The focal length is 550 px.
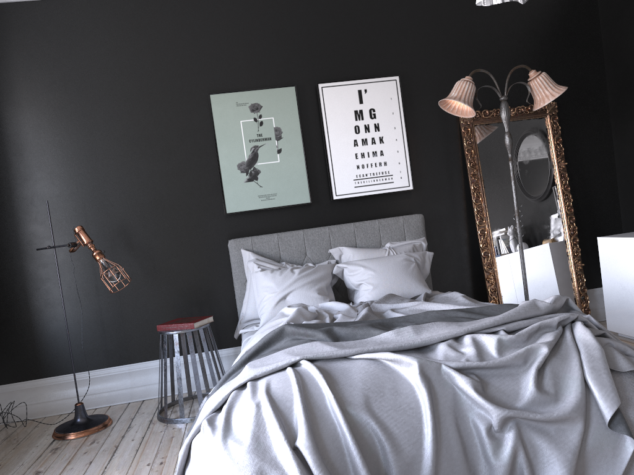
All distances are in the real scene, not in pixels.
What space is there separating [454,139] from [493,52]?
914 millimetres

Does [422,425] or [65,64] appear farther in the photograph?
[65,64]

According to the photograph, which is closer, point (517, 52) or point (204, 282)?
point (204, 282)

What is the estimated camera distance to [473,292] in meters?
5.27

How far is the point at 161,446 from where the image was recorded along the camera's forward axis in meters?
3.66

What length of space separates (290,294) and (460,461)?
7.27ft

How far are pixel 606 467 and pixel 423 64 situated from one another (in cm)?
389

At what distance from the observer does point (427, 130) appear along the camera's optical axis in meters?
5.16

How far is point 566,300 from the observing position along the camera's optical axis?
3030 mm

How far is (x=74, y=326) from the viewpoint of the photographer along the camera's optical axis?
4758 millimetres

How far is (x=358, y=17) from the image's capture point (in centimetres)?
504

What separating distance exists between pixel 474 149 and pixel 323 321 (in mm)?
2666

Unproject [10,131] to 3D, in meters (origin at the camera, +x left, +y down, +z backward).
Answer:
(2.59, -0.99, -4.64)

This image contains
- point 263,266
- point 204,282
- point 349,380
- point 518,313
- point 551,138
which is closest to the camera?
point 349,380

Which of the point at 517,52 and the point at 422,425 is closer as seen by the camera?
the point at 422,425

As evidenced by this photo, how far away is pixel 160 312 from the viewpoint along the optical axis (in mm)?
4859

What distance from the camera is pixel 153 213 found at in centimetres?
483

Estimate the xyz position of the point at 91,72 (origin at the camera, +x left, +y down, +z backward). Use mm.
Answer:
(1940, -1518, -4720)

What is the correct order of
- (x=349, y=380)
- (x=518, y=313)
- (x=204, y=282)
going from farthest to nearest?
(x=204, y=282) → (x=518, y=313) → (x=349, y=380)

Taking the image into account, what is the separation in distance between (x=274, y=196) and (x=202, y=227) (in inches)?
27.5

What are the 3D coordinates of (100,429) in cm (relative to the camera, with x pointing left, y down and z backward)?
(163, 137, -414)

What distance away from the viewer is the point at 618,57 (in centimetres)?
521

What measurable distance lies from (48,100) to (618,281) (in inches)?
200
